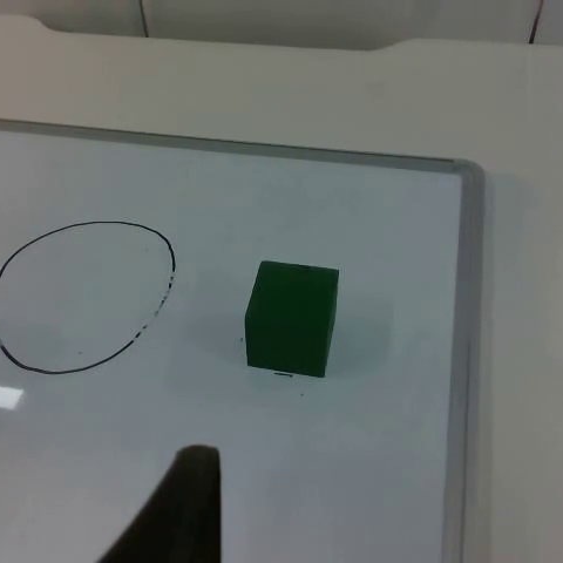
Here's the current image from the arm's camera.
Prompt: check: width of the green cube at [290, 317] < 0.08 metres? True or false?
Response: true

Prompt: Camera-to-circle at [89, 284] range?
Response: 0.505 metres

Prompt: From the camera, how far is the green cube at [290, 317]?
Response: 0.409 metres

